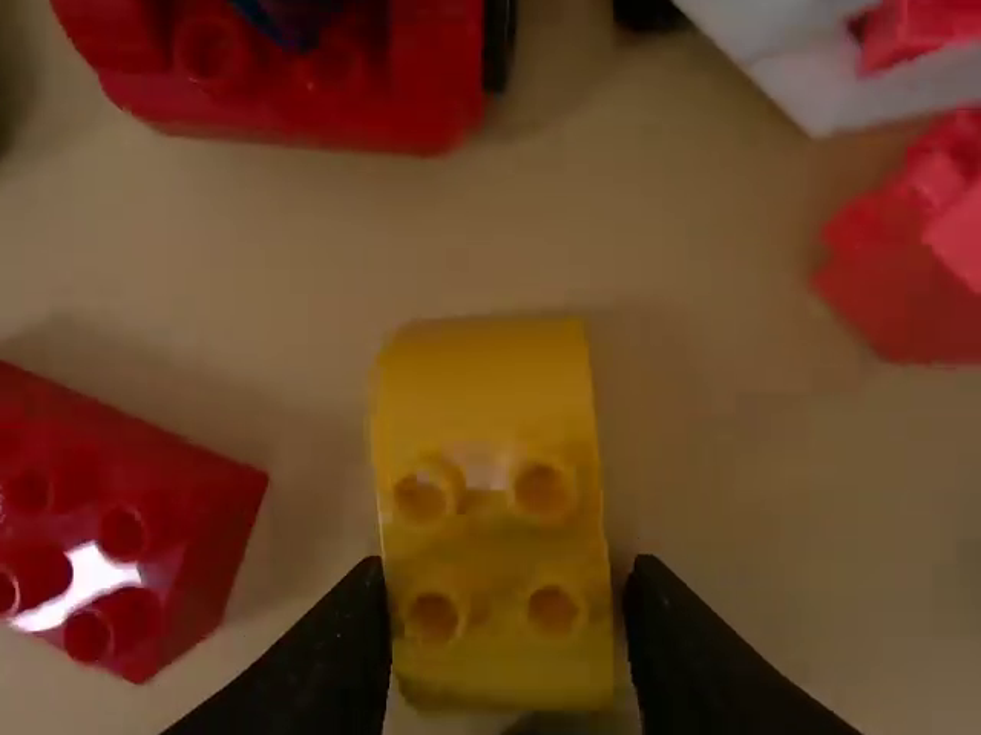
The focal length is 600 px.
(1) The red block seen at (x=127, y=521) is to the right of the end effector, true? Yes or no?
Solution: No.
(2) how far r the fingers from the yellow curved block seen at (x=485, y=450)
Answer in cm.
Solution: 2.6
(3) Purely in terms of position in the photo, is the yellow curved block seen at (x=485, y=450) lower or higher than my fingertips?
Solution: Higher.
